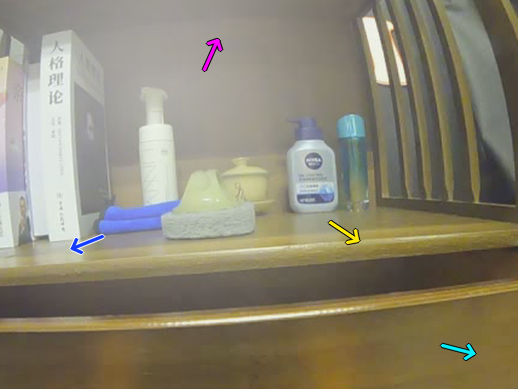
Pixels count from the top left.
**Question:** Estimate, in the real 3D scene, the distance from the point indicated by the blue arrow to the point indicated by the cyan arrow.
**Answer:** 28.6 cm.

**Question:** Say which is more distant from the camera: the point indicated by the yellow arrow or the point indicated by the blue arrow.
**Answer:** The point indicated by the blue arrow.

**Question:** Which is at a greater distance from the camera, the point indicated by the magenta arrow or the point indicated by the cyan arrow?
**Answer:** The point indicated by the magenta arrow.

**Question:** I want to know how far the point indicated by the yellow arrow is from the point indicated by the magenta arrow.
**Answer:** 48.3 cm.

